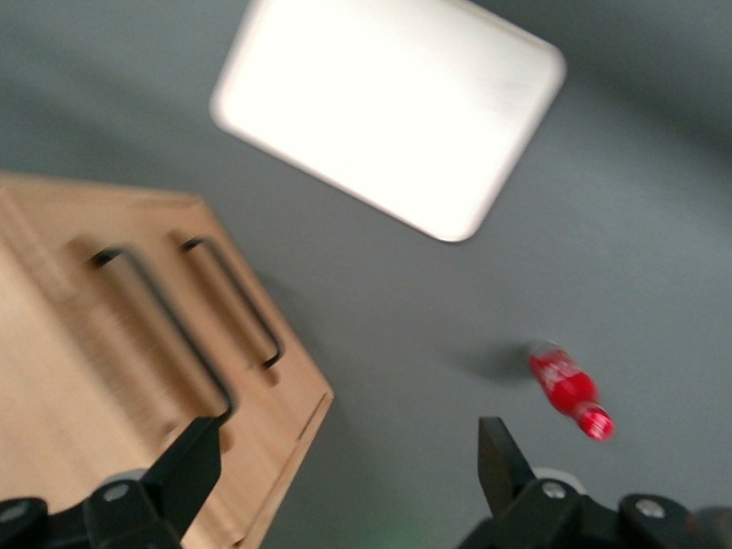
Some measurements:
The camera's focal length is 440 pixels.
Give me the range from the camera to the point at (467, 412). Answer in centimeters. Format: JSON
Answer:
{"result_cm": 61.2}
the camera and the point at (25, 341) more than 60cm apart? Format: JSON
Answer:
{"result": false}
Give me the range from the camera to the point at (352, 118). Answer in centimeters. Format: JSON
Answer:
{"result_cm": 57.3}
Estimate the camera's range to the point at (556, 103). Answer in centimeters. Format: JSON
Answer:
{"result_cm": 54.3}
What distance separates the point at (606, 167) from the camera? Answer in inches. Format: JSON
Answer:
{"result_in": 21.5}
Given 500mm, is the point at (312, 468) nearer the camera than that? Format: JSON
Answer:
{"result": false}
